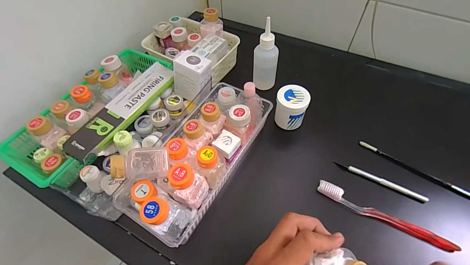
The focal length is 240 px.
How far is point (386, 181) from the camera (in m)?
0.376
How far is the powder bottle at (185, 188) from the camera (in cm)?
31.2
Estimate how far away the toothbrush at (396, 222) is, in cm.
34.6
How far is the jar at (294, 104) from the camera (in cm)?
43.0
